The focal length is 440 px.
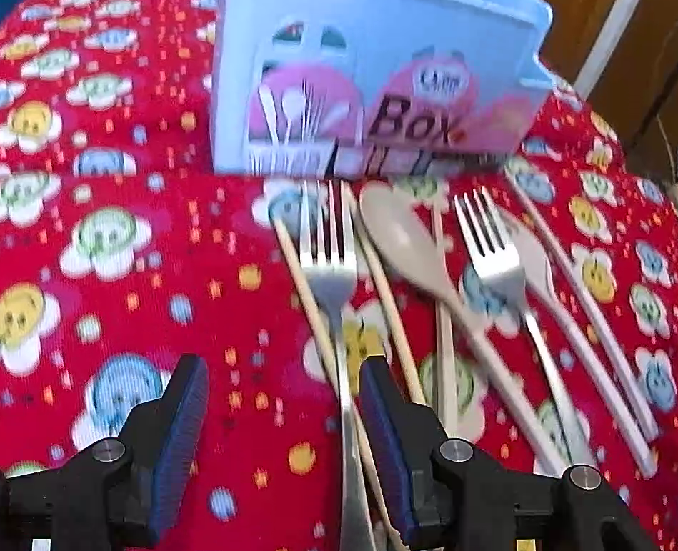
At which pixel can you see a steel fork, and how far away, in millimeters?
(340, 335), 172 millimeters

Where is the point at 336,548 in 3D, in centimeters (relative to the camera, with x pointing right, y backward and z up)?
(0.2, -12.6, -9.0)

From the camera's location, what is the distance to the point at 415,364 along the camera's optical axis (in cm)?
17.2

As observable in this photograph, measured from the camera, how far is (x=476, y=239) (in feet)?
0.707

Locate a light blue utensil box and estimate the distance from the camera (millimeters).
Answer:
[372,63], 176 millimeters

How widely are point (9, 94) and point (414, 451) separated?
292 millimetres

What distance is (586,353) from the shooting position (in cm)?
18.9

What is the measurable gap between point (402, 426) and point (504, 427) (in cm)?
9.3

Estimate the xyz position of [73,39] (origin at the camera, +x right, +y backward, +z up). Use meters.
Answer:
(-0.198, -0.256, 0.180)

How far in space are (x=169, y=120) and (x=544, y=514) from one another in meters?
0.256

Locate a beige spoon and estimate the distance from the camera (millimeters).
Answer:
(422, 264), 188 millimeters

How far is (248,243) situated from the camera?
0.186 metres

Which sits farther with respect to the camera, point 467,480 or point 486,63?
point 486,63

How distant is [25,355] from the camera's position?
0.133 m

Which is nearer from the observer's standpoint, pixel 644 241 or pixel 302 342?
pixel 302 342

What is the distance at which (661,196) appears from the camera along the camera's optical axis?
32.3cm

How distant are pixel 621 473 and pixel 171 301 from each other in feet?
0.700

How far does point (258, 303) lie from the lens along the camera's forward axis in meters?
0.171

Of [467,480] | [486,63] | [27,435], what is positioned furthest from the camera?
[486,63]

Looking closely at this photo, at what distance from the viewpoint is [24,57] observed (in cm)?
23.0
